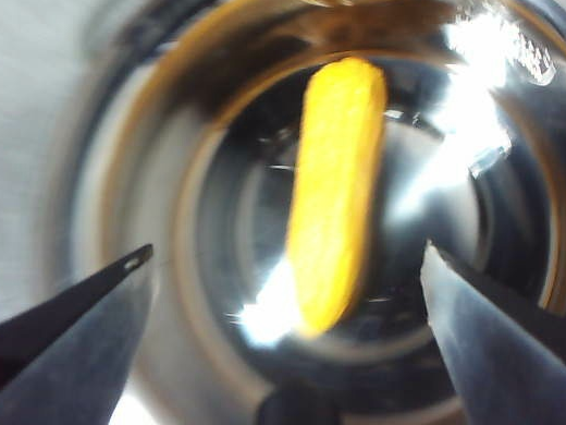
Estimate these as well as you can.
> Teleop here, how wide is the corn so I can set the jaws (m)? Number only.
0.04
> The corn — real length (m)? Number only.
0.13
